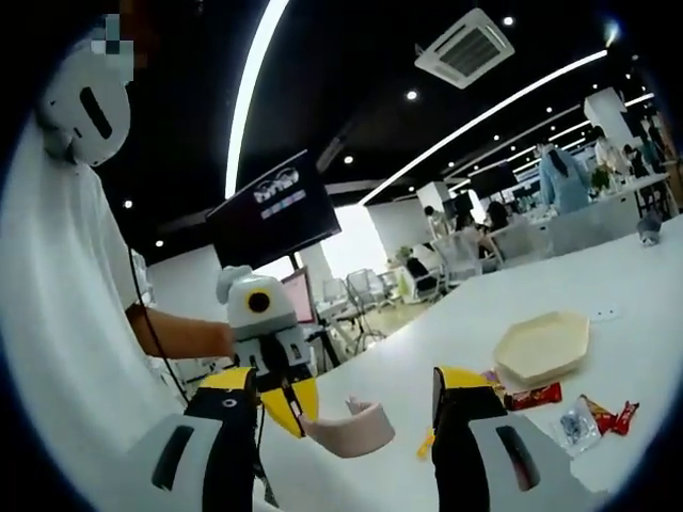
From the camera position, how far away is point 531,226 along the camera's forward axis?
4.266 ft

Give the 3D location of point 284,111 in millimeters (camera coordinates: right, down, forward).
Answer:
(-726, -1806, 2146)

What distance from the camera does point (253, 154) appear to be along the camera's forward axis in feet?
8.888

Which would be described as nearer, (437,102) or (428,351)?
(428,351)

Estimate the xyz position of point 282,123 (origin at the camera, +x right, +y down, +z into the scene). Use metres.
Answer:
(-0.795, -1.767, 2.341)

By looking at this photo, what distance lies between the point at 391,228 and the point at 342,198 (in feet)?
4.748

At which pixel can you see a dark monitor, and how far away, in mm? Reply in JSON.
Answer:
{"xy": [272, 213], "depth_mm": 846}

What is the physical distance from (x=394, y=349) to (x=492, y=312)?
0.331 m

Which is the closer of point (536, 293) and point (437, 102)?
point (536, 293)

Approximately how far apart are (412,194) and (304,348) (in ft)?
21.820

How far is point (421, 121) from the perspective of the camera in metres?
3.067

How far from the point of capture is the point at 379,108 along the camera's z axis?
257.8 cm

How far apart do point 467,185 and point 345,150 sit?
3.758m

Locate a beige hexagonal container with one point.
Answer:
[542, 347]

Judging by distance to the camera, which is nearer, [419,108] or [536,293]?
[536,293]

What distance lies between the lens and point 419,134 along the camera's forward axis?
3.516 metres

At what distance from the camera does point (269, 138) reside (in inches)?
99.67

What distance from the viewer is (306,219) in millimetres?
818

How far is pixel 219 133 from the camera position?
195.1 cm
